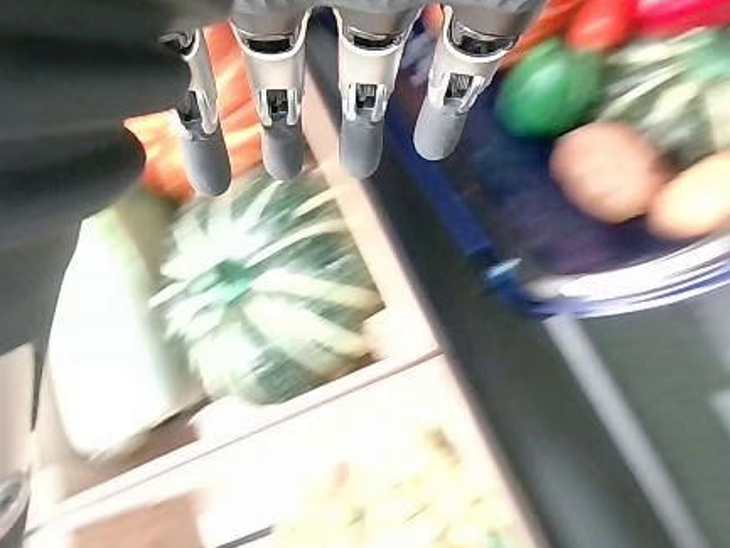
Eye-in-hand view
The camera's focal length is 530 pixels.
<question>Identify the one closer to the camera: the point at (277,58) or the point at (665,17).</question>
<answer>That would be the point at (277,58).</answer>
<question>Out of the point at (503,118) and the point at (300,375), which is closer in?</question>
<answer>The point at (300,375) sits closer.</answer>
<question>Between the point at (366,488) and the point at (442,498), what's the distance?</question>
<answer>Looks like 72 millimetres.</answer>
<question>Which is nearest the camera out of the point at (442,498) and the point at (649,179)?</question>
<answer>The point at (442,498) sits closer.</answer>
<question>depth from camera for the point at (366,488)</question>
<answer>Looks like 447 millimetres.</answer>
